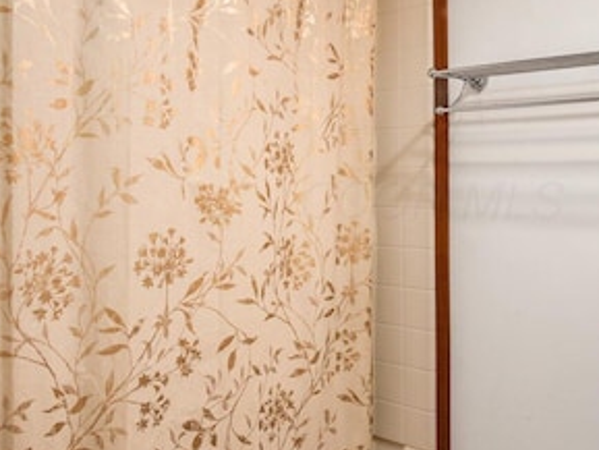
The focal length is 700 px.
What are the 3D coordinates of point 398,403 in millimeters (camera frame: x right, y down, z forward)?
(295, 521, 2056)

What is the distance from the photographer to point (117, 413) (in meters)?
1.55

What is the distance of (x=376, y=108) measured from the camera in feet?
6.87

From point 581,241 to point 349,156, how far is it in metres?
0.69

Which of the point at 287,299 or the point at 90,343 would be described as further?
the point at 287,299

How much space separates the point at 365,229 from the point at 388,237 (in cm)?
9

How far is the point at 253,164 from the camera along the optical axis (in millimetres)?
1741

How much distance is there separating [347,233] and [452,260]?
0.31 metres

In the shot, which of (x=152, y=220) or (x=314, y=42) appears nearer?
(x=152, y=220)

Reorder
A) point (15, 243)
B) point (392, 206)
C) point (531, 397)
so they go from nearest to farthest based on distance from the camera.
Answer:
point (15, 243), point (531, 397), point (392, 206)

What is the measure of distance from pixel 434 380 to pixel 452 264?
1.10 ft

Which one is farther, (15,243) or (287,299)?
(287,299)

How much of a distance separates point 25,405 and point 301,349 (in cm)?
67

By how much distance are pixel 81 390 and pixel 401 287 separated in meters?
0.90

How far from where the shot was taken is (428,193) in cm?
196

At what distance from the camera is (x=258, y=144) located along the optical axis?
1750 millimetres

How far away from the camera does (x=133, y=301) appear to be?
156cm

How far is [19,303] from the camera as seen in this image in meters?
1.42

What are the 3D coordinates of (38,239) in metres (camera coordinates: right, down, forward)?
(-0.48, 0.02, 1.43)

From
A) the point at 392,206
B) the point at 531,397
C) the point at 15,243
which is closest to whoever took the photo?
the point at 15,243

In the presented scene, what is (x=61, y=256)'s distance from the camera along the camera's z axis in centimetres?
146

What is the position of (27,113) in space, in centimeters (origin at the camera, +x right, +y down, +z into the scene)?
(-49, -21, 142)

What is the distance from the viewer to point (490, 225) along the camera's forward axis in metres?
1.80
